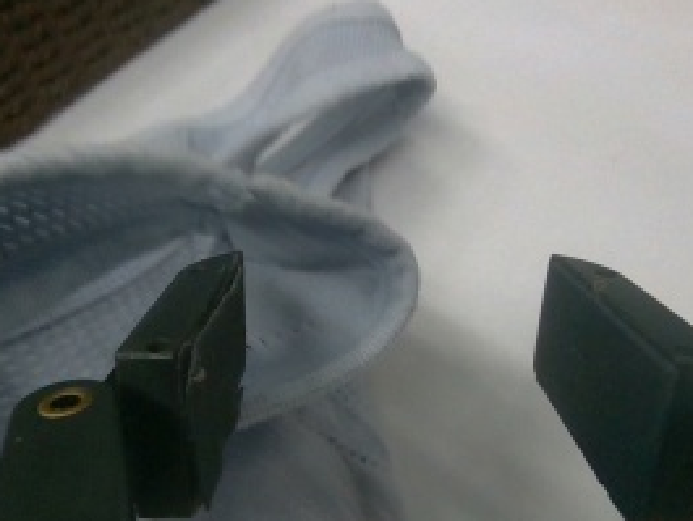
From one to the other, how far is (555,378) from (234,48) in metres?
0.29

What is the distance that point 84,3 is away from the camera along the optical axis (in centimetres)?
29.1

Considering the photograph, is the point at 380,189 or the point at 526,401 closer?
the point at 526,401

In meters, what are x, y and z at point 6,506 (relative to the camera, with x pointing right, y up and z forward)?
(-0.030, -0.022, 0.050)

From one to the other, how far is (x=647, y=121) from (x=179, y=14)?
263 millimetres

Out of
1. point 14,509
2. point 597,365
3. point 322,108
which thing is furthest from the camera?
point 322,108

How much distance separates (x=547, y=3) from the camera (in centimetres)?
31.8

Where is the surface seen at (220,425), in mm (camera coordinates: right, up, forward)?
(-18, -23, 79)

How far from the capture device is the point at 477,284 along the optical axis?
8.73 inches

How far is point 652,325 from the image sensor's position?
7.6 centimetres

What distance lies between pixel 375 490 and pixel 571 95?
205mm

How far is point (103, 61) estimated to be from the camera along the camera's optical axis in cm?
31.4

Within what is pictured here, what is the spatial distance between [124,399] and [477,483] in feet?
0.47

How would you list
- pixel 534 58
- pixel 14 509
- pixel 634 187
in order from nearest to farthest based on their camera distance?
pixel 14 509 → pixel 634 187 → pixel 534 58

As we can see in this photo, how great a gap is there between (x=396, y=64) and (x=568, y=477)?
0.510 ft

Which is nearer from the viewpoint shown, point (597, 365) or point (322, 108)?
point (597, 365)

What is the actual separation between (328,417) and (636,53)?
0.24m

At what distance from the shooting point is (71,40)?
0.29 meters

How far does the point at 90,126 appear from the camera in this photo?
0.30m

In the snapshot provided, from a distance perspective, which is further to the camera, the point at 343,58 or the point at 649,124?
the point at 649,124

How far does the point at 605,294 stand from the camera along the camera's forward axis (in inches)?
3.36

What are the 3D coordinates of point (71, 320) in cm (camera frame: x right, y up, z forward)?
(-7.1, -1.6, 14.5)

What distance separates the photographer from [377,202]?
0.820ft
